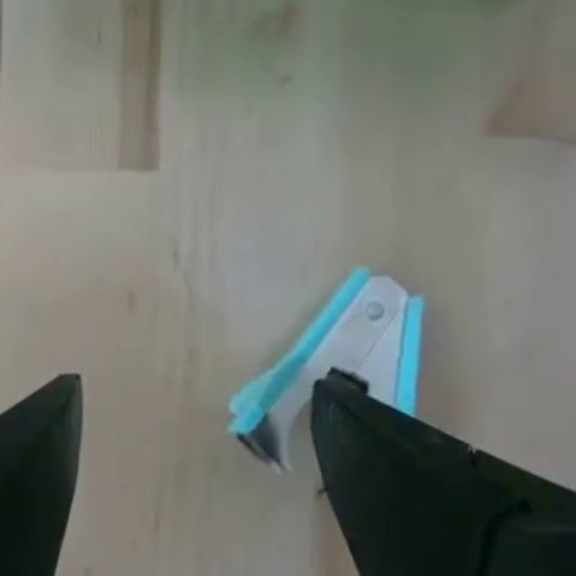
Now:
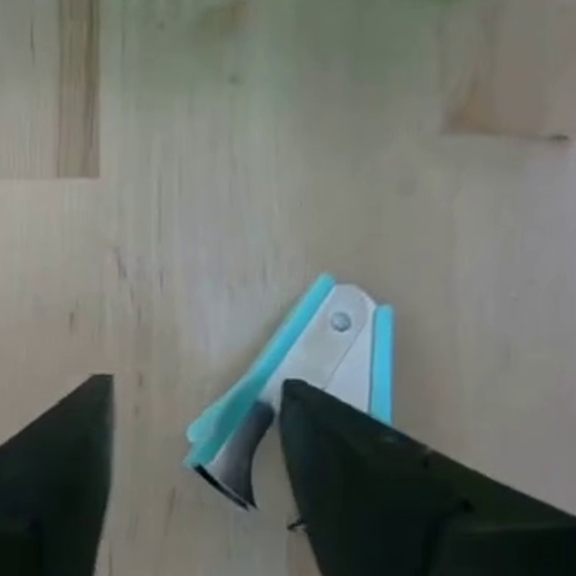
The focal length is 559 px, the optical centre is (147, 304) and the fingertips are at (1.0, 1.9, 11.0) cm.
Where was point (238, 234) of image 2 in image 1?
[278, 226]
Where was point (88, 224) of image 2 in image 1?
[147, 213]
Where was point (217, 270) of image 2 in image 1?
[262, 258]
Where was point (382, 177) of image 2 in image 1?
[418, 174]
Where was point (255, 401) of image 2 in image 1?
[293, 378]
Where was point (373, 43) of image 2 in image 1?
[416, 44]
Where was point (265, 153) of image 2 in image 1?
[307, 150]
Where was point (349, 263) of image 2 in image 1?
[382, 255]
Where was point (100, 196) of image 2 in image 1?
[159, 187]
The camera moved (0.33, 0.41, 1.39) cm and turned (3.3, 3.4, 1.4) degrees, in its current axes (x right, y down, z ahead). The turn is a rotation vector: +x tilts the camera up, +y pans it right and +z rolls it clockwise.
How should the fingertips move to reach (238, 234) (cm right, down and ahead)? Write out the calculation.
Match in image 1: (278, 226)
Lens distortion: small
Without the rotation = (278, 226) rotated by (-3.3, -3.4, -1.4) degrees = (241, 257)
Parallax in y = 257 − 234 = 23 px
Pixels from centre = 257 − 304 = -47 px
Depth = (focal length × move down − pixels from centre × move ahead) ÷ parallax = (559 × 0.41 − (-47) × 1.39) ÷ 23 = (229.19 − (-65.33)) ÷ 23 = 294.52 ÷ 23 = 12.8 cm
Right of the camera = (x − centre x) × depth ÷ focal length = (238 − 147) × 12.8 ÷ 559 = 2.1 cm
Down from the camera = (y − centre y) × depth ÷ focal length = (234 − 304) × 12.8 ÷ 559 = -1.6 cm
From the fingertips = (right, down, depth) − fingertips = (2.1, -1.6, 12.8) − (1.0, 1.9, 11.0) = (1.1, -3.5, 1.8) cm
Between the fingers? no
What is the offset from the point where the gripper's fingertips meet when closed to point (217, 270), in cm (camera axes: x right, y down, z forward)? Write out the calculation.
Match in image 1: (262, 258)
Lens distortion: small
Without the rotation = (262, 258) rotated by (-3.3, -3.4, -1.4) degrees = (227, 288)
Parallax in y = 288 − 270 = 18 px
Pixels from centre = 288 − 304 = -16 px
Depth = (focal length × move down − pixels from centre × move ahead) ÷ parallax = (559 × 0.41 − (-16) × 1.39) ÷ 18 = (229.19 − (-22.24)) ÷ 18 = 251.43 ÷ 18 = 14.0 cm
Right of the camera = (x − centre x) × depth ÷ focal length = (217 − 147) × 14.0 ÷ 559 = 1.8 cm
Down from the camera = (y − centre y) × depth ÷ focal length = (270 − 304) × 14.0 ÷ 559 = -0.9 cm
From the fingertips = (right, down, depth) − fingertips = (1.8, -0.9, 14.0) − (1.0, 1.9, 11.0) = (0.8, -2.8, 3.0) cm
Between the fingers? no
